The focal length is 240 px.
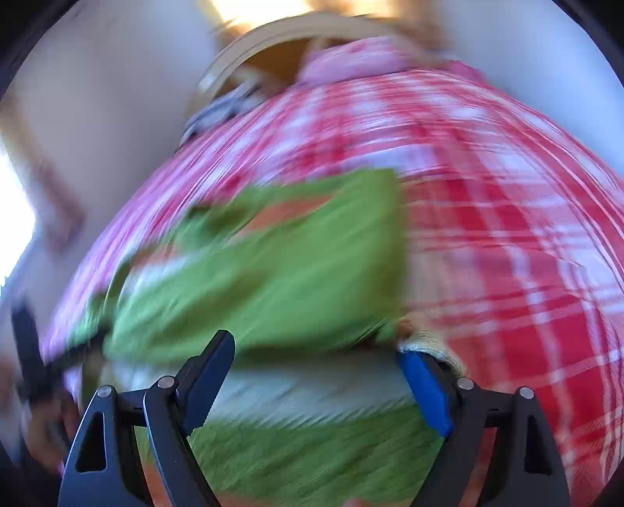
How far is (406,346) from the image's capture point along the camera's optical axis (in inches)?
3.70

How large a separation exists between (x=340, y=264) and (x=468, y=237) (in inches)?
3.99

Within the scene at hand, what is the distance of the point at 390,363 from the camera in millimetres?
105

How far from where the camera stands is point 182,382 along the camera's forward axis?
6.7cm

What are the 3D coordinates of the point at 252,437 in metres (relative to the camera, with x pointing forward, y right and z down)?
(0.098, -0.032, 0.087)

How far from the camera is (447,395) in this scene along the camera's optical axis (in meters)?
0.061

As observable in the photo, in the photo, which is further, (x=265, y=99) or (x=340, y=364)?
(x=265, y=99)

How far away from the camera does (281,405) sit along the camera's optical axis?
106 millimetres

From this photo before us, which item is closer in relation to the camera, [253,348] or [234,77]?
[253,348]

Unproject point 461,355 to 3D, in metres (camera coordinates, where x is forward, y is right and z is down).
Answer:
(0.099, 0.074, 0.044)

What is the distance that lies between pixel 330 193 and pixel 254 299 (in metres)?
0.128

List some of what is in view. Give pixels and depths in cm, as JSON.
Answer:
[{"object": "sweater", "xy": [272, 281], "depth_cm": 15.6}]

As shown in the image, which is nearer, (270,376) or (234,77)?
(270,376)

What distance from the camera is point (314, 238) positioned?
171mm

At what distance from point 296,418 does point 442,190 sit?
211 mm

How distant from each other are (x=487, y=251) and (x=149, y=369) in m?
0.272

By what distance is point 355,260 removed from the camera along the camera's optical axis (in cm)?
13.5

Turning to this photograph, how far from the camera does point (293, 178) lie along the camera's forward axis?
0.944 feet
